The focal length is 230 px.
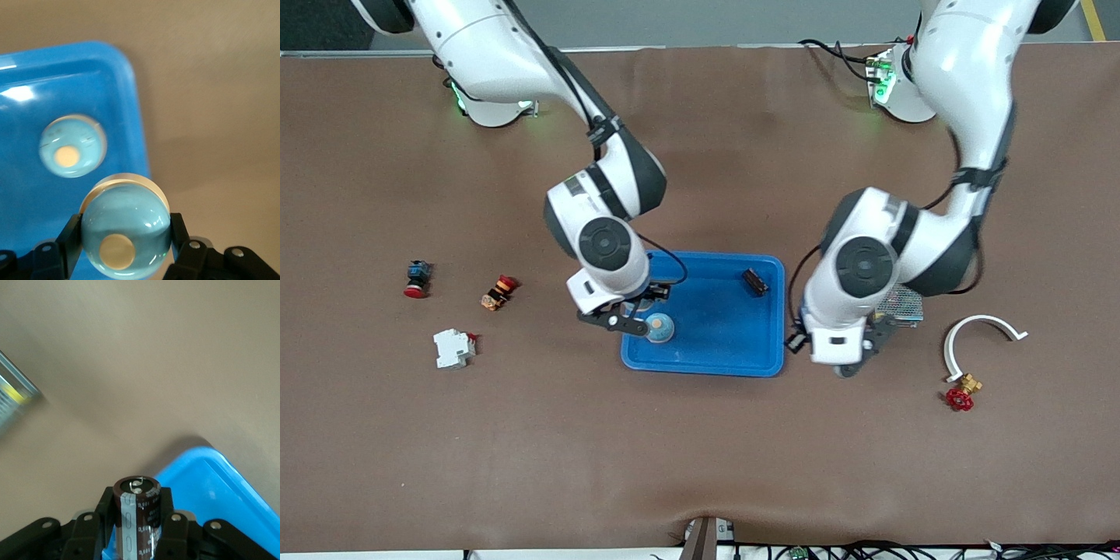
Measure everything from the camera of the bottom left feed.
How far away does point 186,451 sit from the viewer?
0.312 meters

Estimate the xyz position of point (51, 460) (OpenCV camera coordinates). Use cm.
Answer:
(-12.9, 5.9, 33.3)

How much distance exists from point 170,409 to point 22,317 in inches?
9.04

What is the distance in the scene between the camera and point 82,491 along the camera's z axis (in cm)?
33.7

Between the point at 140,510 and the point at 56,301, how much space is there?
28.5cm

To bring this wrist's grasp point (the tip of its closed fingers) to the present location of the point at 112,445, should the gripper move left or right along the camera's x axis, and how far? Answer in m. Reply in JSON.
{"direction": "left", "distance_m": 0.036}

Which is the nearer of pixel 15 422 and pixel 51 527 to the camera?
pixel 51 527

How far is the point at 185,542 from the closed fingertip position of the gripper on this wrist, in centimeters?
7.8

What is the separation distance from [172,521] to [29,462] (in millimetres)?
286

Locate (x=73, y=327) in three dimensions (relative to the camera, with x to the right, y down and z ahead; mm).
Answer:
(-87, -120, 299)

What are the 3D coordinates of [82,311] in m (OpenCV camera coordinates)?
(-0.073, -0.139, 0.294)

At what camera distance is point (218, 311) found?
27.7 centimetres

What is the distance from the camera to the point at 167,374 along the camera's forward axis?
0.296 meters

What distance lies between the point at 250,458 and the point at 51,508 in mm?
301

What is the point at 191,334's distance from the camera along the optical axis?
28.5cm

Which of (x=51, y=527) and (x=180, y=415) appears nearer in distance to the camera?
(x=51, y=527)

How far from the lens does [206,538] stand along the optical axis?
104 mm

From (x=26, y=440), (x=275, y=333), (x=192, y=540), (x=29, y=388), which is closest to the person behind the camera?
(x=192, y=540)

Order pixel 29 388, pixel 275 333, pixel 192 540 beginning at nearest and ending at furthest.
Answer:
pixel 192 540 → pixel 275 333 → pixel 29 388

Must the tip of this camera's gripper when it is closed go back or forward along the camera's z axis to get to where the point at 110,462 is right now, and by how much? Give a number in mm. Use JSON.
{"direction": "forward", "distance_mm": 161}

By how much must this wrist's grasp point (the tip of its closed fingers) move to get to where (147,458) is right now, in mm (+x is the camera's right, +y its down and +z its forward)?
(12, -9, 155)

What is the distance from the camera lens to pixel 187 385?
0.972 ft

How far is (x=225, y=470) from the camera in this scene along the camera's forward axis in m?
0.279

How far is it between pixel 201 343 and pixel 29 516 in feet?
1.165

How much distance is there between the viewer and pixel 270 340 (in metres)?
0.277

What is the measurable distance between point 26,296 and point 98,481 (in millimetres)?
266

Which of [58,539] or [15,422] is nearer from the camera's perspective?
[58,539]
